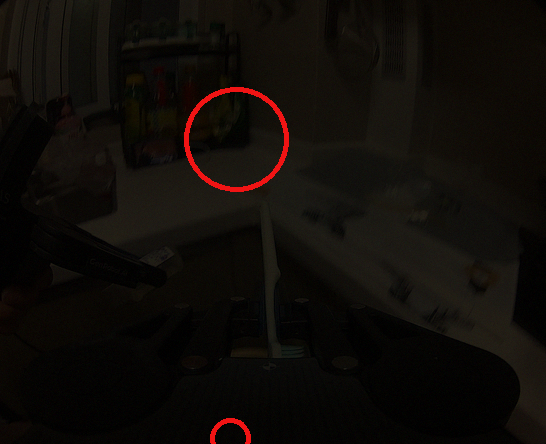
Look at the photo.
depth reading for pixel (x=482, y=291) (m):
0.232
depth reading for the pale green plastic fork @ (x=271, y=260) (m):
0.135
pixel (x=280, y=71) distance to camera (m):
0.621
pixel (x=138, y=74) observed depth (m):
0.590
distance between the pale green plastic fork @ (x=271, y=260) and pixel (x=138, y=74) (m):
0.759
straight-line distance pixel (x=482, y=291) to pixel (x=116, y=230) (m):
0.537
